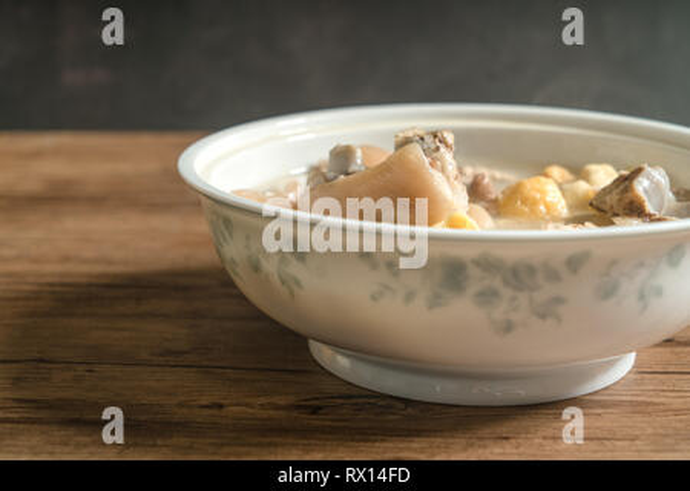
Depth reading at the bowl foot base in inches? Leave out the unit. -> 19.8
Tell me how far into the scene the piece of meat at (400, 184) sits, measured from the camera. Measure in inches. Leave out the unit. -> 20.5
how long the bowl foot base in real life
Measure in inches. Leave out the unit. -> 4.5
